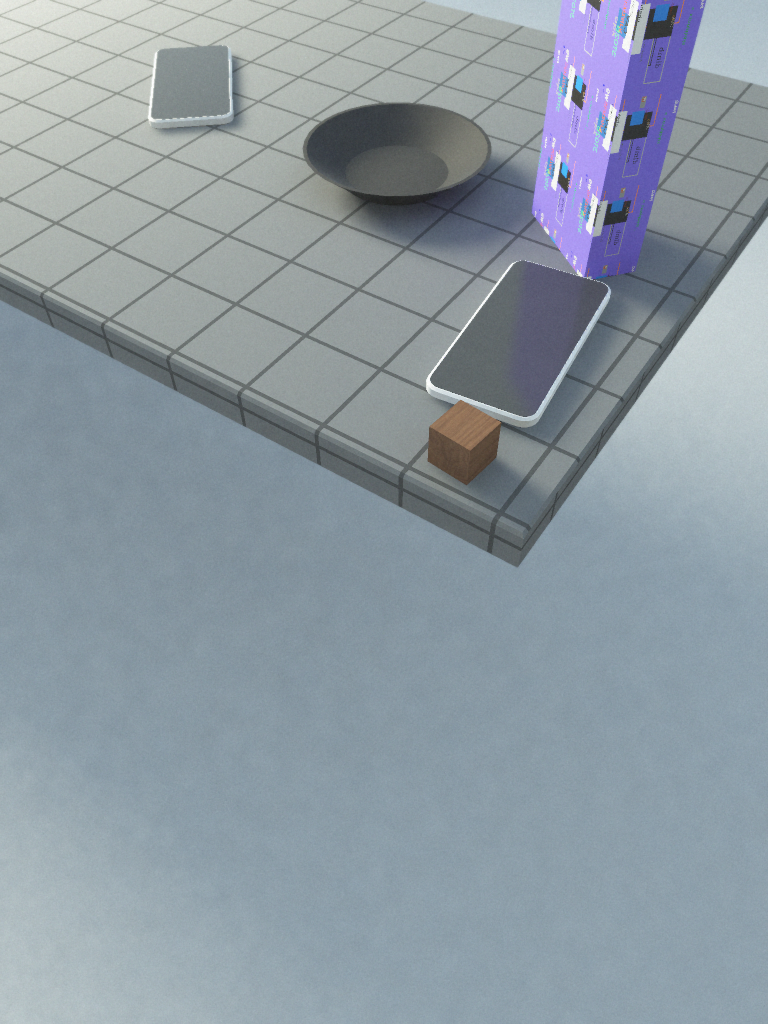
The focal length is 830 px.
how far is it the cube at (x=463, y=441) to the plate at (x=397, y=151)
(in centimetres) The real-world distance between the cube at (x=463, y=441) and the plate at (x=397, y=151) is approximately 35.3cm.
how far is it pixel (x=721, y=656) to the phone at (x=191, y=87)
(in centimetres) The real-world distance between pixel (x=721, y=656) and the phone at (x=191, y=87) is approximately 94.0cm.
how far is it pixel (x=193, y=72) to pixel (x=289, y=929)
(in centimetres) The real-world distance between pixel (x=193, y=72) and pixel (x=289, y=929) is approximately 88.3cm.
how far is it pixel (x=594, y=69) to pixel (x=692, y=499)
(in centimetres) The real-world distance between pixel (x=594, y=69) and pixel (x=692, y=499) is approximately 92.6cm.
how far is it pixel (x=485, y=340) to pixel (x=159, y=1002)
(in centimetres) The real-world distance between pixel (x=485, y=340) and pixel (x=159, y=1002) is approximately 78.1cm.
